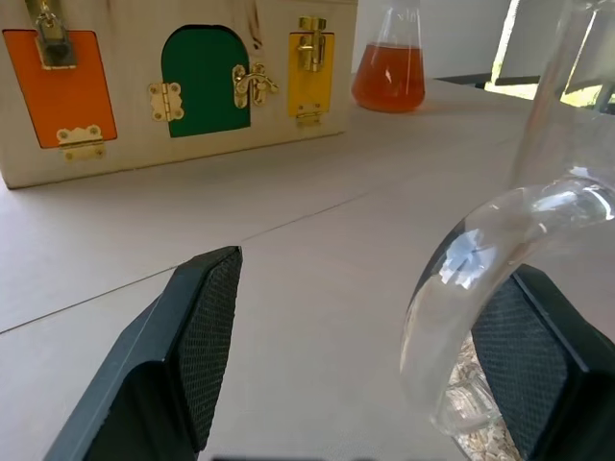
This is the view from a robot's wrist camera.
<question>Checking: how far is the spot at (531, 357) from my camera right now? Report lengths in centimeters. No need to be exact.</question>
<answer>7 cm.</answer>
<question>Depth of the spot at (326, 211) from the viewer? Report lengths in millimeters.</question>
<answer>245 mm.</answer>
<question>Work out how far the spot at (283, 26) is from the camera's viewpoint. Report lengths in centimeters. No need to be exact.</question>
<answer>29 cm.</answer>
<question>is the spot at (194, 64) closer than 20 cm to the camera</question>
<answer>No.</answer>
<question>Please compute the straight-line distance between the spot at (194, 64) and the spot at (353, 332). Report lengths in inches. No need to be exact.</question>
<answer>9 in.</answer>
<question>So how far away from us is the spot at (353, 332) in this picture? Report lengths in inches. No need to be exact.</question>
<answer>6 in.</answer>
